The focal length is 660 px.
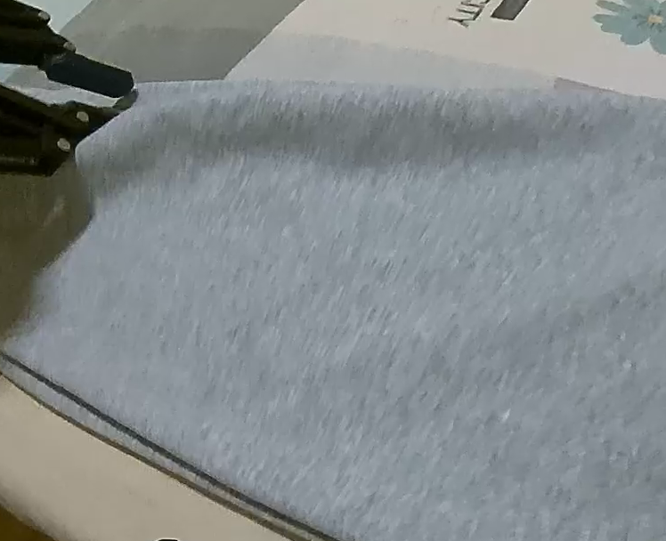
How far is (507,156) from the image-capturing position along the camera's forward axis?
0.269 meters

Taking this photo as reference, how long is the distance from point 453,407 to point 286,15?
0.290 metres

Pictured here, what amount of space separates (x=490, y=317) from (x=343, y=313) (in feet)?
0.174

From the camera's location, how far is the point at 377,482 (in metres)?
0.196

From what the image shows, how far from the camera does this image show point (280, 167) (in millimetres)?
297

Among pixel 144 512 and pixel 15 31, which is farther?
pixel 15 31

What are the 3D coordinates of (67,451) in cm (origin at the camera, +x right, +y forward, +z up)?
(-11.0, 24.7, -6.9)

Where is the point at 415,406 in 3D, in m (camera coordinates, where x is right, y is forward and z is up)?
(0.026, 0.209, -0.044)

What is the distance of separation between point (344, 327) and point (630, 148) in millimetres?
141

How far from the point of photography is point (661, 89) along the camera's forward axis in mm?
291

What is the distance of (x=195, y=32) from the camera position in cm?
41.6

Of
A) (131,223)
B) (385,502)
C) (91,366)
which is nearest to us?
(385,502)

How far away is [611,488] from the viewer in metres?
0.175

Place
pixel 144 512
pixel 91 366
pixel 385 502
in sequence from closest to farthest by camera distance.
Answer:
1. pixel 385 502
2. pixel 144 512
3. pixel 91 366

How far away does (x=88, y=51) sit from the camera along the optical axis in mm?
453

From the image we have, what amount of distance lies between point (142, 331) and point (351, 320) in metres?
0.088

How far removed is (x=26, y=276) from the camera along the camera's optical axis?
1.002ft

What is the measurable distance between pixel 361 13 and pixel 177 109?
0.128 meters

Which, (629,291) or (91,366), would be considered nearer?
(629,291)

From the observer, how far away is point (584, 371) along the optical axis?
0.201 m

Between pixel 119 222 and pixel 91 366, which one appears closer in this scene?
pixel 91 366

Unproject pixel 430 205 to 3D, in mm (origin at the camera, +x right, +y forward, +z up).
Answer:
(38, 262, 27)

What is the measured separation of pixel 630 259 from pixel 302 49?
226 millimetres
